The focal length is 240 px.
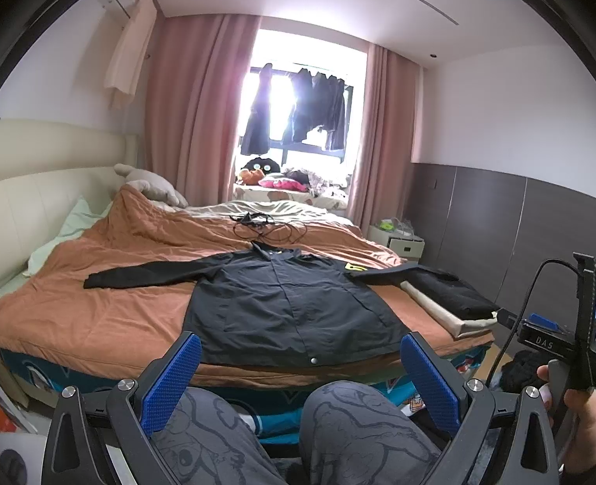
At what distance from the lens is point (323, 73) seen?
2100 millimetres

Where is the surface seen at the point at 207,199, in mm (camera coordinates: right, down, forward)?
(-743, -368, 1874)

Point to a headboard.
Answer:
[32, 210]

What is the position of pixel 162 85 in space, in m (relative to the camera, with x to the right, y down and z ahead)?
(-1.133, -1.362, 1.473)

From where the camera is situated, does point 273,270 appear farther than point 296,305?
Yes

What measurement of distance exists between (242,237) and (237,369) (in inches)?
32.89

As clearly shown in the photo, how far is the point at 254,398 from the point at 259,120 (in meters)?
2.315

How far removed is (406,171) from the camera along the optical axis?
7.125ft

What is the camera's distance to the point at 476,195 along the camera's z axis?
1417 millimetres

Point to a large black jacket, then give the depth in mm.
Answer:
(289,304), 623 mm

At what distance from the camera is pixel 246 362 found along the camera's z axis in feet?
1.328

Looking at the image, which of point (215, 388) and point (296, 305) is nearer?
point (215, 388)

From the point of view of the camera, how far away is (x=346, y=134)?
2.290 m

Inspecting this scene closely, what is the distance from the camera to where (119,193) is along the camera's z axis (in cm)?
102.0

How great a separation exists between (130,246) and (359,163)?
1.845 metres

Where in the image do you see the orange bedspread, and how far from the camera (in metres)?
[101, 311], 0.443 metres

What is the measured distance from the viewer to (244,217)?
4.131ft

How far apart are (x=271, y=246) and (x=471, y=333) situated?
0.895 meters

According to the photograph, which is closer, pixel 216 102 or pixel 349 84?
pixel 216 102

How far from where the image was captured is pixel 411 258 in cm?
195.5
